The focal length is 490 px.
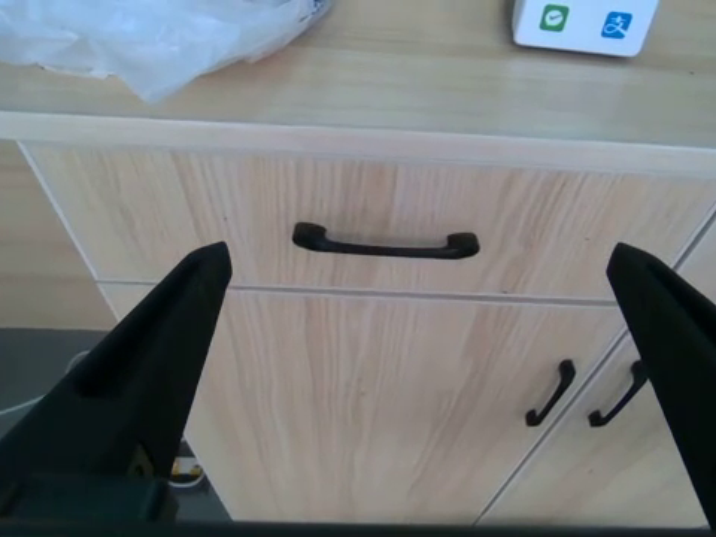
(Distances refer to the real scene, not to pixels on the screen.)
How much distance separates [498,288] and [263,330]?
0.196 metres

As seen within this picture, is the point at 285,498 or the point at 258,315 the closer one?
the point at 258,315

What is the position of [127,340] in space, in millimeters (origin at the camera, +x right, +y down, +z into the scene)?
(-42, 13, 93)

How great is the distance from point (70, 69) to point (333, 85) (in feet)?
0.486

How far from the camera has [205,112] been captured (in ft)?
0.909

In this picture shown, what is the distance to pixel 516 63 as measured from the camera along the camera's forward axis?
13.01 inches

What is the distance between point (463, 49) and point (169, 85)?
7.88 inches

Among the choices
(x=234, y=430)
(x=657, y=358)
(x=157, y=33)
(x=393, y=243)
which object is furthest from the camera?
(x=234, y=430)

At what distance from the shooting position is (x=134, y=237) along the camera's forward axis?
340 millimetres

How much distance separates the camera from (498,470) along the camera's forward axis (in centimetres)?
65.0

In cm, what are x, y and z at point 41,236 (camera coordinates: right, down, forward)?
(-66.2, -6.7, 107.8)

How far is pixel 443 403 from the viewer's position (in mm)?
504

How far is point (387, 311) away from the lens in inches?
15.19

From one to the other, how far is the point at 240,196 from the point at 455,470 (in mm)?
517

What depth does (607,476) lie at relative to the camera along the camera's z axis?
2.145 ft

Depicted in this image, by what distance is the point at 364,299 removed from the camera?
1.230 feet

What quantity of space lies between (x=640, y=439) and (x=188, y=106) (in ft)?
1.926

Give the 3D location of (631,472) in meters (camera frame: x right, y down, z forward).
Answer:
(0.374, 0.278, 0.641)

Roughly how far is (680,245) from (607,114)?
0.106 m

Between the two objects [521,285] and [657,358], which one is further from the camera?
[521,285]

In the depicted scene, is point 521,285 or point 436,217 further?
point 521,285

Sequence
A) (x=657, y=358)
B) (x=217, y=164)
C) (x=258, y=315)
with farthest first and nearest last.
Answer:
(x=258, y=315) → (x=217, y=164) → (x=657, y=358)

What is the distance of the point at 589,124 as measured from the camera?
0.913 ft
